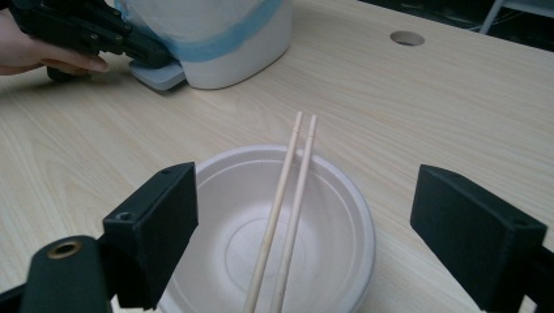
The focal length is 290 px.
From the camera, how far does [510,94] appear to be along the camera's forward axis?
0.32m

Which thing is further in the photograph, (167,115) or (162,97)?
(162,97)

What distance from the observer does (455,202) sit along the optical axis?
7.9 centimetres

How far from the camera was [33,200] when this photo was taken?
23.5 centimetres

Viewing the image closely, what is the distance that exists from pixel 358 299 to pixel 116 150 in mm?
247

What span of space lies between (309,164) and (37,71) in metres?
0.40

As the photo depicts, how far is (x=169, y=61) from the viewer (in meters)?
0.33

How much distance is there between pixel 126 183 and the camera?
0.24 metres

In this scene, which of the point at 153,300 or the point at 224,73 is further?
the point at 224,73

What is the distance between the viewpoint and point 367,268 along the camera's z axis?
0.497ft

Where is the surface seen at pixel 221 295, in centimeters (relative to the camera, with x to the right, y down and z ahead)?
(-3.6, 9.0, 18.3)

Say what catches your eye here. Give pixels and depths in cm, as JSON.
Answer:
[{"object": "bowl", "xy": [247, 215], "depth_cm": 21.9}]

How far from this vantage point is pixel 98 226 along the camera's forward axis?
0.22 meters

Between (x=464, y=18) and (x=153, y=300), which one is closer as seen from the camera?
(x=153, y=300)

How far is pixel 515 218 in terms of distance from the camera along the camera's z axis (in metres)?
0.07

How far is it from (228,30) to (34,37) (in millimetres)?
190

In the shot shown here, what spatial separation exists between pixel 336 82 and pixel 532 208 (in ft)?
0.72

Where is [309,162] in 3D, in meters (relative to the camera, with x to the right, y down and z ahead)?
(0.022, 0.004, 0.197)
